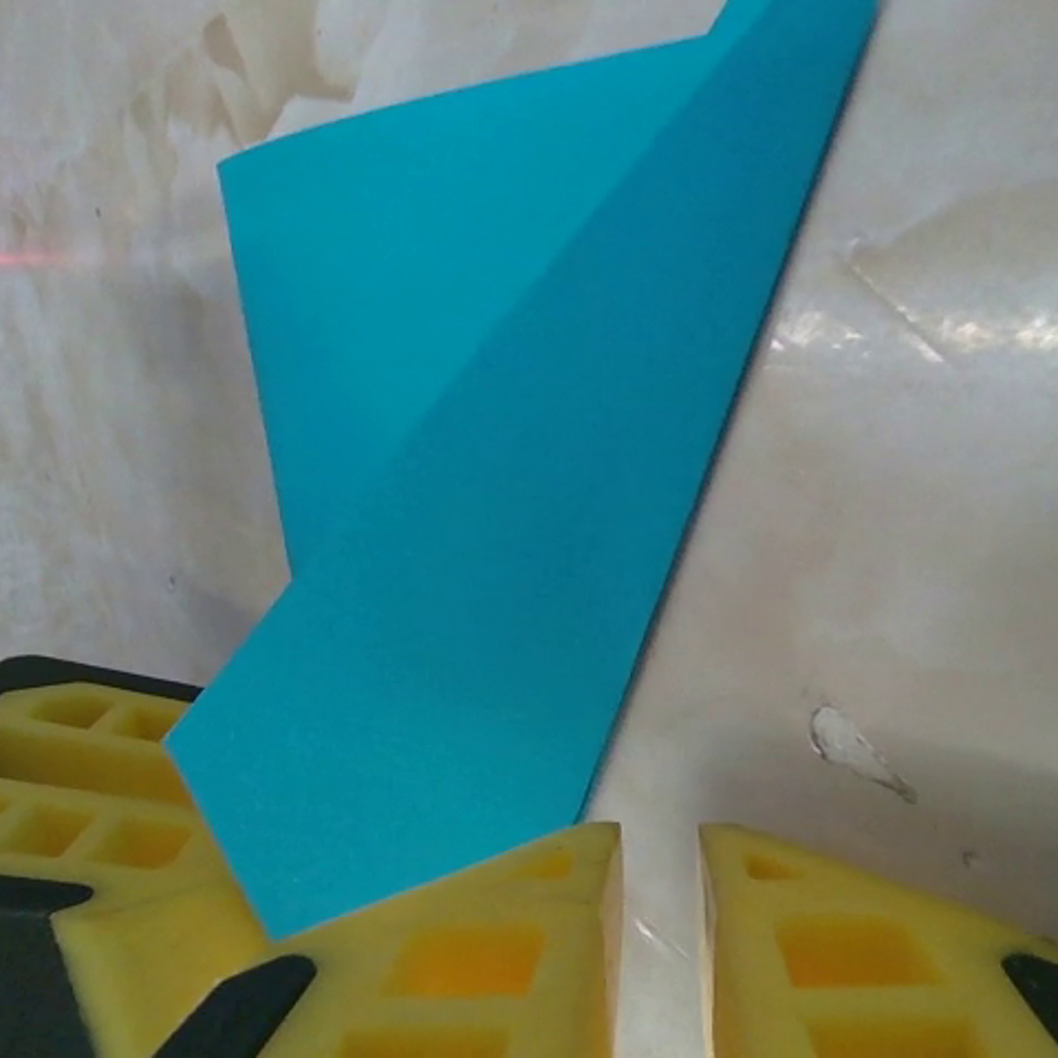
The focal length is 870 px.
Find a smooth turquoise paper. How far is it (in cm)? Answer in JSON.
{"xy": [510, 281], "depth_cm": 9.7}
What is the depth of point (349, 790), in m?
0.115
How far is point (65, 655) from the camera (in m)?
0.290
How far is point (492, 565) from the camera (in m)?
0.103
